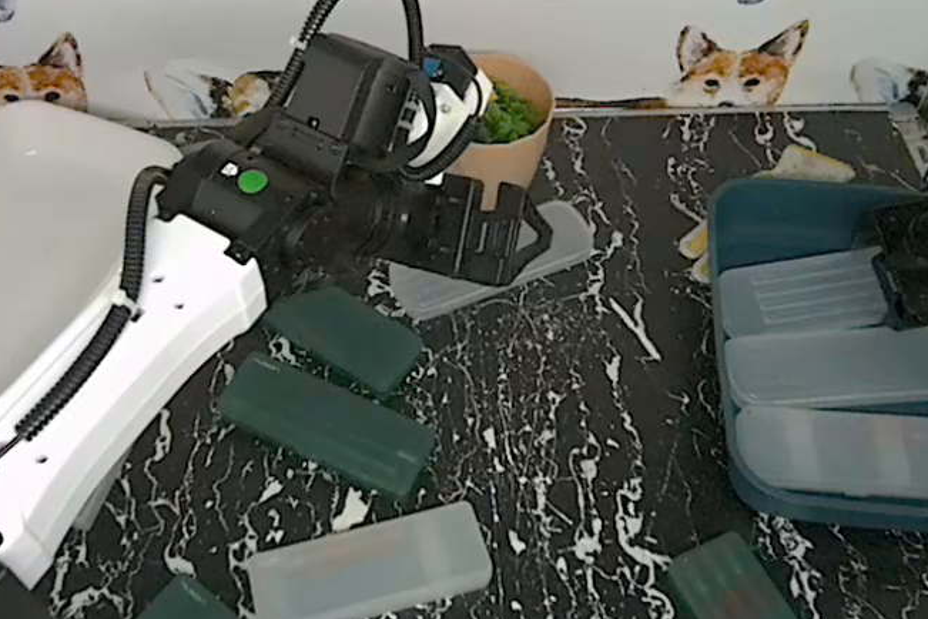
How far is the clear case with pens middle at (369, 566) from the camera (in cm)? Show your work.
Endpoints: (252, 598), (486, 534)
Actual size ≈ 20.0 cm
Apparent size = √((486 − 252)² + (598 − 534)²) = 243 px
Focal length ≈ 1060 px
Depth = focal length × actual size / apparent size = 1060 × 20.0 / 243 = 87.2 cm
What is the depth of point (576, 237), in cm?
112.7
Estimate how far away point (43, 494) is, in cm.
45.8
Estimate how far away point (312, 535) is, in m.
0.920
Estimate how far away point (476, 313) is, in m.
1.071
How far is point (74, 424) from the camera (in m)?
0.471
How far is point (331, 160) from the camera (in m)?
0.589
